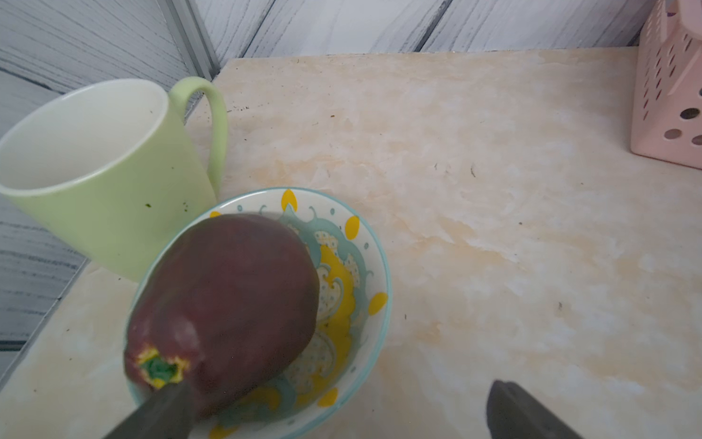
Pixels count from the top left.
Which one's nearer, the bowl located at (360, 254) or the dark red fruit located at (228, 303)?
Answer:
the dark red fruit
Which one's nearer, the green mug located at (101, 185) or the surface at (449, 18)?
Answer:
the green mug located at (101, 185)
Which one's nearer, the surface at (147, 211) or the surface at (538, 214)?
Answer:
the surface at (147, 211)
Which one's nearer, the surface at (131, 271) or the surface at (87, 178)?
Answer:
the surface at (87, 178)
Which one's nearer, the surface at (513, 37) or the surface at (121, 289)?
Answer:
the surface at (121, 289)
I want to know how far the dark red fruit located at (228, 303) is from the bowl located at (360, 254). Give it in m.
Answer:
0.068 m
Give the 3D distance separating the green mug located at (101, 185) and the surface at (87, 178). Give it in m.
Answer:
0.005 m
